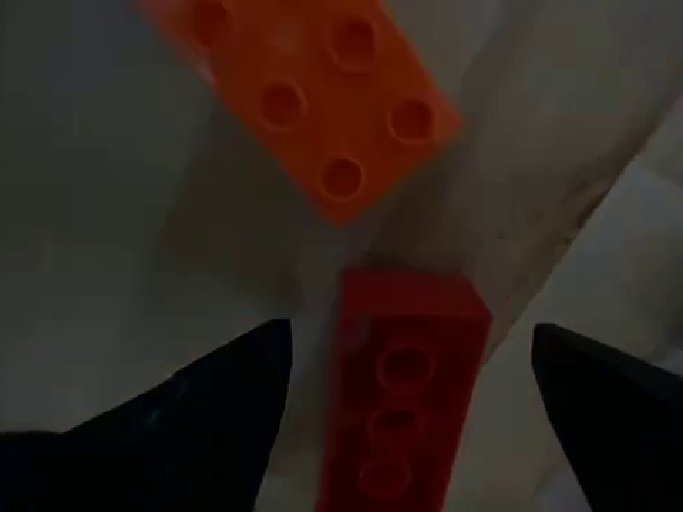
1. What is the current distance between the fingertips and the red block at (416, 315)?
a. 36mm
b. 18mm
b.
